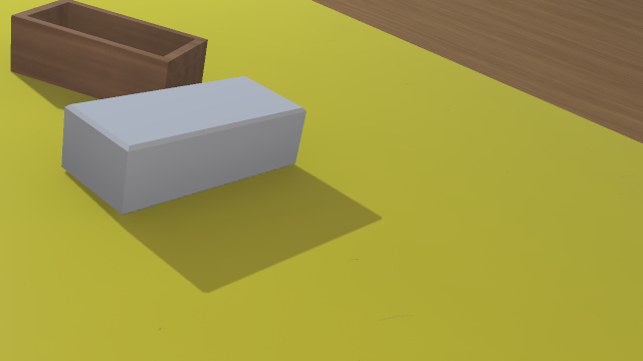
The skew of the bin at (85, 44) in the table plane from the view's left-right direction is 16°.
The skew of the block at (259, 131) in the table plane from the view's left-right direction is 48°.
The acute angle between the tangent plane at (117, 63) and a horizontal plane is 90°.
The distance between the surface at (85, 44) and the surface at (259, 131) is 3.7 inches.
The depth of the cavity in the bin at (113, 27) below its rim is 0.8 inches.
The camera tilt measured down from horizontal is 27°.
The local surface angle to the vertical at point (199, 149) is 0°.
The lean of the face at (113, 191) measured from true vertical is 0°.
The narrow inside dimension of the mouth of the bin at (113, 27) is 1.3 inches.
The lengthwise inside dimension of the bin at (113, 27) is 2.5 inches.
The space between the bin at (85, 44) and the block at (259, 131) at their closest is 0.9 inches.
